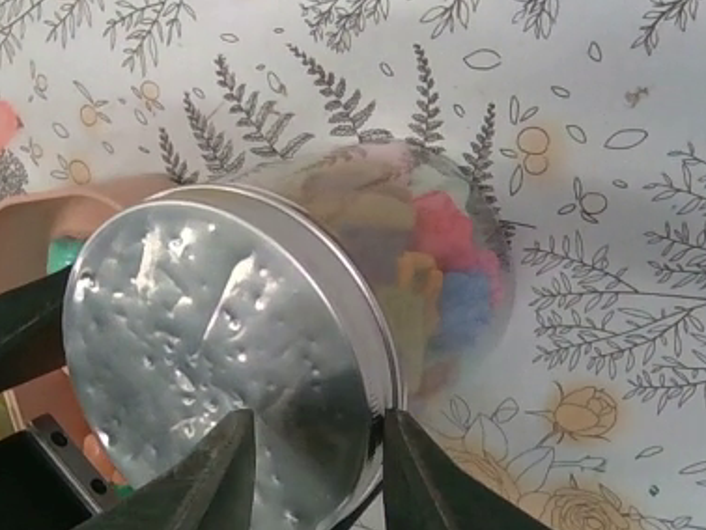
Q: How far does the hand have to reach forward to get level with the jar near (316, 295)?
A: ~1.6 cm
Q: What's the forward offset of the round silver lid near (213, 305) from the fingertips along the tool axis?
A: ~2.2 cm
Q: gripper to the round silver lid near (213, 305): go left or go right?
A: Left
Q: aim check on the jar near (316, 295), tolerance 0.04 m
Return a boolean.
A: True
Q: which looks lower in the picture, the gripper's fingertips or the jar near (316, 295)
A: The gripper's fingertips
